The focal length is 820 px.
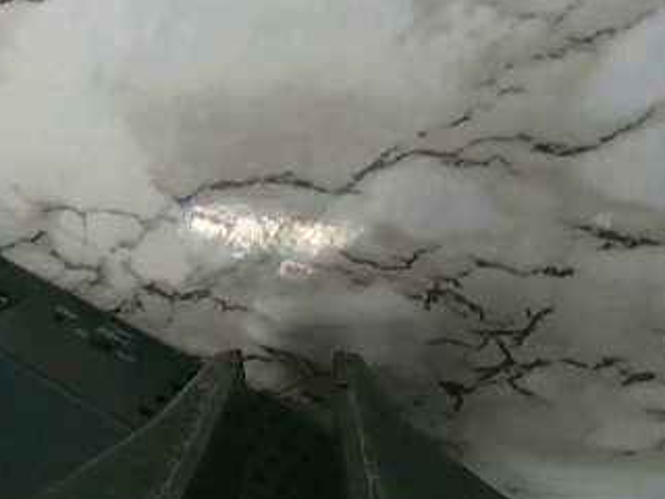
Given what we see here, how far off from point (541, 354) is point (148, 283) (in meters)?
0.079

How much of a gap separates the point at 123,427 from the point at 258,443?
2.5 cm

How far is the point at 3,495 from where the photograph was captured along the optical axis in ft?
0.555

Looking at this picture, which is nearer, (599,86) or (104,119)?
(599,86)

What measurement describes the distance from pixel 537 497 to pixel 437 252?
0.049 meters

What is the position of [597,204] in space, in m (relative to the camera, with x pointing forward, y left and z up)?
(0.126, -0.041, 0.007)

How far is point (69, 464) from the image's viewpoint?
0.157 meters

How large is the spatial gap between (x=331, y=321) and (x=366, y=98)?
42 millimetres

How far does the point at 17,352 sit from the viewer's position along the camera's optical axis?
0.512 feet

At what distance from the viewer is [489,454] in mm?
148

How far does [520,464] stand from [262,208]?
2.58 inches

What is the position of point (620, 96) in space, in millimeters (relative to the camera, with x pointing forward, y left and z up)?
(119, -42, 22)

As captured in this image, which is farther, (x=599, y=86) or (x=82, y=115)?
(x=82, y=115)

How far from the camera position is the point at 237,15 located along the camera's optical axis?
13.9cm

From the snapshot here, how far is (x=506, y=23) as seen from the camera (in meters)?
0.122

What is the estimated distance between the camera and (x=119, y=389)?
0.509 feet

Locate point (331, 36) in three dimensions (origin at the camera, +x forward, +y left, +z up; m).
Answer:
(0.134, 0.000, 0.035)

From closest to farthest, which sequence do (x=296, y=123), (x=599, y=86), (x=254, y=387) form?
(x=599, y=86) → (x=296, y=123) → (x=254, y=387)

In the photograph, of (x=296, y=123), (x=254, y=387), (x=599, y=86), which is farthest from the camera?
(x=254, y=387)

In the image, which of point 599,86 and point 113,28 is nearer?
point 599,86

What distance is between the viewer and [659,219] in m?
0.123

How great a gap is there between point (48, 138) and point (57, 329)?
0.127 feet

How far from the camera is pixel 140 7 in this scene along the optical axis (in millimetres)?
146
